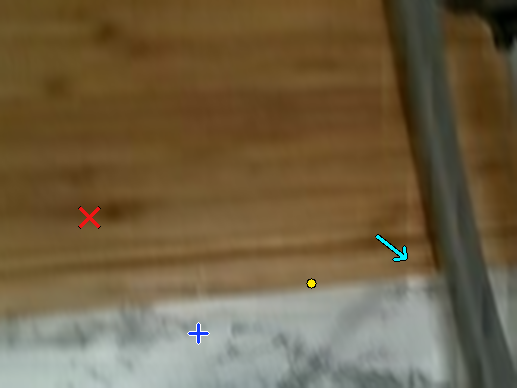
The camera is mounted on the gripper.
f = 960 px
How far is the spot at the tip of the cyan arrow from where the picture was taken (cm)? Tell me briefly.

40.1 cm.

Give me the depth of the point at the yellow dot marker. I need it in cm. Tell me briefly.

It's about 39.3 cm away.

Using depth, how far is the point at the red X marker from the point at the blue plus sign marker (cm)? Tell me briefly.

I'd say 6.5 cm.

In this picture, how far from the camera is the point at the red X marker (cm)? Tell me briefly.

The camera is 38.1 cm from the point at the red X marker.

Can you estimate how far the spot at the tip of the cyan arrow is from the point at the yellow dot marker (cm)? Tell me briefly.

~4.2 cm

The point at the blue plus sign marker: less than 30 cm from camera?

nope

